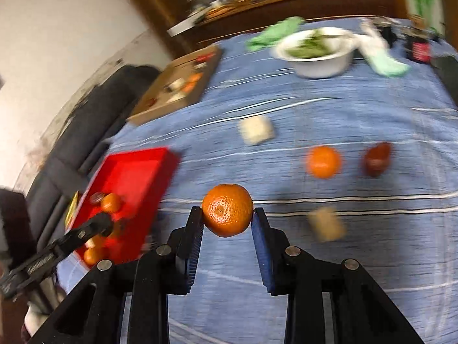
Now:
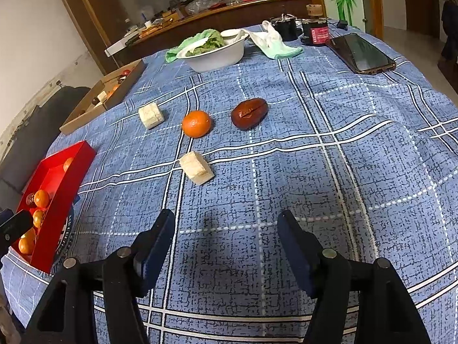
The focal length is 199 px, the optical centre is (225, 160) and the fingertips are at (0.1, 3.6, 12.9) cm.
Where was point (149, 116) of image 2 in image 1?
[258, 132]
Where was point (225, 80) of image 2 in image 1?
[337, 98]
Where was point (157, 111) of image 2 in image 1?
[267, 128]
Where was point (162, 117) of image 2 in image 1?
[273, 136]
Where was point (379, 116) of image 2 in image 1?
out of view
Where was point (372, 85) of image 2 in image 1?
out of view
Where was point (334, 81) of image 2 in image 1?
[450, 133]
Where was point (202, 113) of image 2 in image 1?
[330, 150]
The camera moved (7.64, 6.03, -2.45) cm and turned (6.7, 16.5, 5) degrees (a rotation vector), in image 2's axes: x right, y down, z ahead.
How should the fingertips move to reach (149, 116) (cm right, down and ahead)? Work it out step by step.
Match in image 1: (258, 132)
Lens distortion: too large to triangulate
Estimated depth ≈ 27.4 cm
Right of the camera ≈ -11.2 cm
Down from the camera ≈ -6.6 cm
From the fingertips = (right, down, depth) - fingertips = (-11.2, -6.6, 27.4) - (0.1, 3.6, 12.9) = (-11.3, -10.2, 14.5) cm
Would the fingertips close on that exact spot? no
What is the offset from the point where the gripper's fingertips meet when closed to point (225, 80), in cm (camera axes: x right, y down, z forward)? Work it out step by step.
Match in image 1: (337, 98)
Lens distortion: too large to triangulate
Estimated depth ≈ 27.2 cm
Right of the camera ≈ 0.0 cm
Down from the camera ≈ -11.7 cm
From the fingertips = (right, down, depth) - fingertips = (0.0, -11.7, 27.2) - (0.1, 3.6, 12.9) = (-0.1, -15.3, 14.3) cm
Would the fingertips close on that exact spot? no
